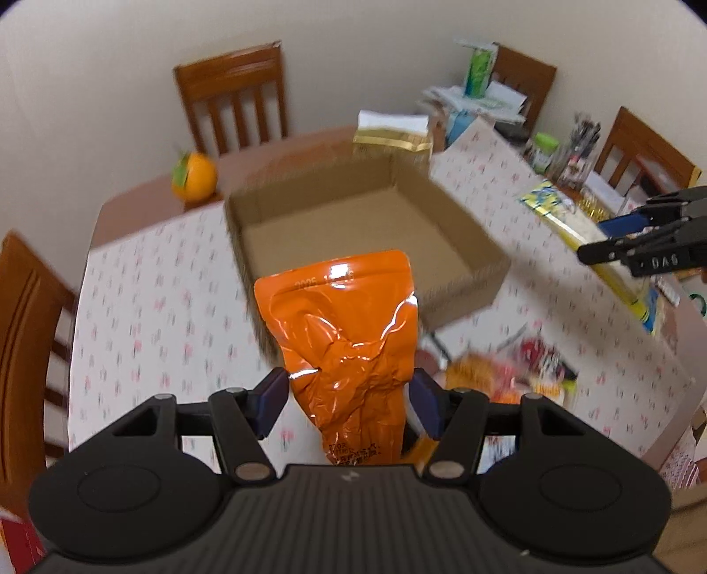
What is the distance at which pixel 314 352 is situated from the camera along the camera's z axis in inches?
5.44

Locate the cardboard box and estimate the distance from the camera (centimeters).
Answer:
(354, 230), 42.8 centimeters

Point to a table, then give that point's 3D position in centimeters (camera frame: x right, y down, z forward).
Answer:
(146, 309), at (-26.2, 1.7, 36.7)

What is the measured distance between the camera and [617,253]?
0.192 metres

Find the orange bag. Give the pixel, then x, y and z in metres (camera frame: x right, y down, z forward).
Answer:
(345, 336), at (-0.002, 0.017, 0.139)

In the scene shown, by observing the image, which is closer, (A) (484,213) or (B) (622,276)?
(B) (622,276)

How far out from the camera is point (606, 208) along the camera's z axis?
501mm

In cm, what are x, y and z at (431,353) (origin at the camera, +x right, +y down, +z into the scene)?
(8.4, 5.8, 32.8)

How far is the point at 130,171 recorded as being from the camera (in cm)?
104.1

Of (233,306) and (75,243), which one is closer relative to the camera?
(233,306)

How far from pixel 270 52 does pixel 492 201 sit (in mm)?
956

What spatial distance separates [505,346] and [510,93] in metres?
1.362

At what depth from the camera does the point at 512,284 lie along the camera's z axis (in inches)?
15.15

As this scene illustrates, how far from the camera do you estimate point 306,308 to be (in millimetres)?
141

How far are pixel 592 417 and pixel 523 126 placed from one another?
4.466 feet

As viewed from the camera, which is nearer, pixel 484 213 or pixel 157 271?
pixel 157 271

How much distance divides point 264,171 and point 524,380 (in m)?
0.523

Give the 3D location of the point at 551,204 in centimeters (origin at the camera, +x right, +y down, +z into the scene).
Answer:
(19.2, -8.8, 26.3)

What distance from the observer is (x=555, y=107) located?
102.6cm

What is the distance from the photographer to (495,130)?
53.6 centimetres
